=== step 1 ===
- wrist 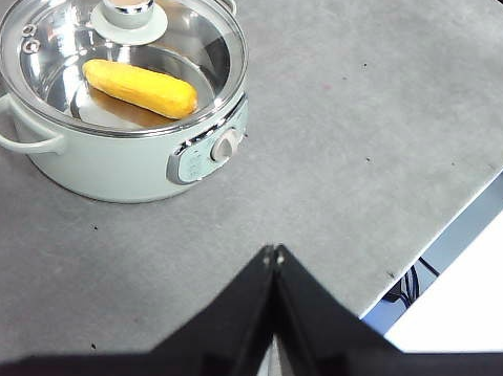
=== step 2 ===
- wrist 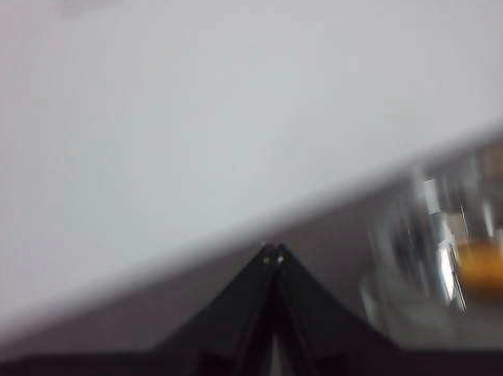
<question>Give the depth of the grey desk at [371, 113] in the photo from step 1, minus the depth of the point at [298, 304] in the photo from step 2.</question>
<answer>576 mm</answer>
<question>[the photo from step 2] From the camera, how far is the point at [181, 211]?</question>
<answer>828 mm</answer>
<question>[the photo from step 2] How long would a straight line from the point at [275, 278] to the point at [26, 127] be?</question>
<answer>689 mm</answer>
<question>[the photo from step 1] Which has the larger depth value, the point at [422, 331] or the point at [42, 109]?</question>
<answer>The point at [422, 331]</answer>
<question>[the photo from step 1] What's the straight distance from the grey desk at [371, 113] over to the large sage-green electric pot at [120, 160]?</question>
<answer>378 mm</answer>
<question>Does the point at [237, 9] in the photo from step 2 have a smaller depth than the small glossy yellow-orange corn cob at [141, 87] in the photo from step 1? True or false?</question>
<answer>False</answer>
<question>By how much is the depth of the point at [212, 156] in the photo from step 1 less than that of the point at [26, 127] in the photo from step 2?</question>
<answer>216 mm</answer>
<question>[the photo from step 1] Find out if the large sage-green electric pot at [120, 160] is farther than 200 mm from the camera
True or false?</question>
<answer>True</answer>
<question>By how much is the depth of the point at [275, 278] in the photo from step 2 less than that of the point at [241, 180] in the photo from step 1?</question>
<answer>473 mm</answer>
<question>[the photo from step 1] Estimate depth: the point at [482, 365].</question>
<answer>55 mm</answer>
